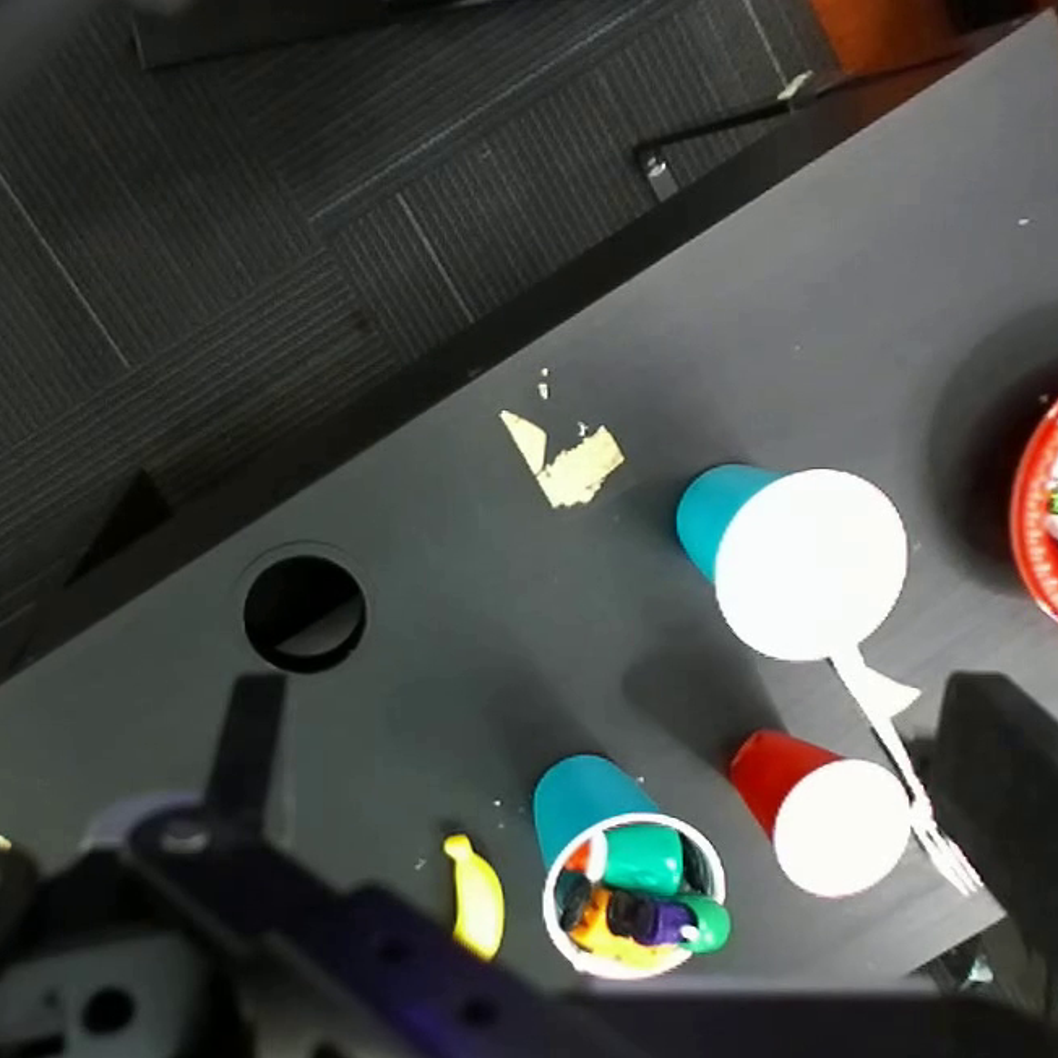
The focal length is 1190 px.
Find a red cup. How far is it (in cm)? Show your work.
Location: (825, 802)
Opposite edges: (792, 882), (834, 755)
Span in pixels = √((834 - 792)² + (882 - 755)²) = 134 px
Physical span ≈ 7.4 cm
Distance from the camera = focal length · physical span / span in pixels = 1190 · 7.4 / 134 = 65.7 cm
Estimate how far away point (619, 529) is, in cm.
70.3
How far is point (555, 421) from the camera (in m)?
0.683
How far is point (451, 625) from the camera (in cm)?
71.2
